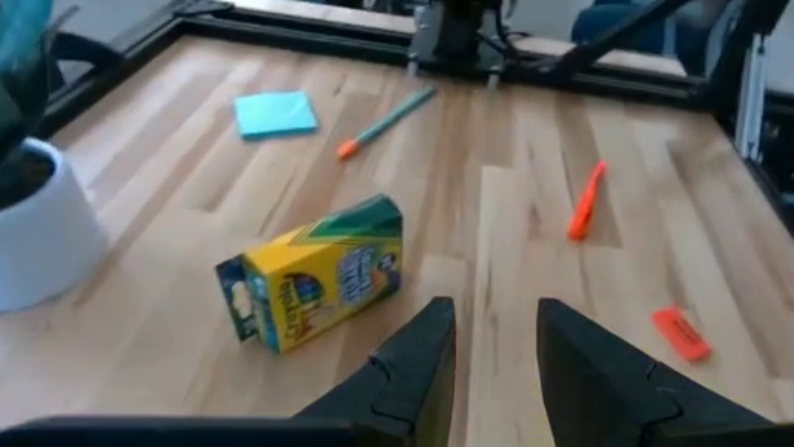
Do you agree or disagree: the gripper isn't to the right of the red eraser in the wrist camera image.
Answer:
Agree.
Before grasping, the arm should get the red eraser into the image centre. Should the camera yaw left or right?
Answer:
Right.
